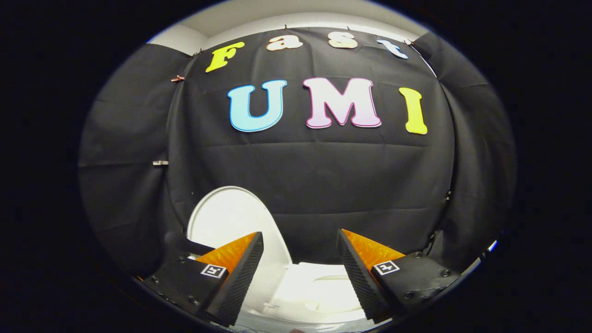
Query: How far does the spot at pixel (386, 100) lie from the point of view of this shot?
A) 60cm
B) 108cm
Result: A) 60cm
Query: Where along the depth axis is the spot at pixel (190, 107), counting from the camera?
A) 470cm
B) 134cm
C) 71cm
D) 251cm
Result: C) 71cm
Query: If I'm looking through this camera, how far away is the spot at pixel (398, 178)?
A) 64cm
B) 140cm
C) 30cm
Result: A) 64cm
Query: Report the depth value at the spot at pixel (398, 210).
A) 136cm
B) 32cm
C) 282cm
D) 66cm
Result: D) 66cm
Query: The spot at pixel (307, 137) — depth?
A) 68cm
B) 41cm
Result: A) 68cm
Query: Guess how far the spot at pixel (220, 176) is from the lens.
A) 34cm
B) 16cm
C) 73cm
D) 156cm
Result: C) 73cm
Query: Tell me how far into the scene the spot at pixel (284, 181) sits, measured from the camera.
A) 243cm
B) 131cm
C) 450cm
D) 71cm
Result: D) 71cm
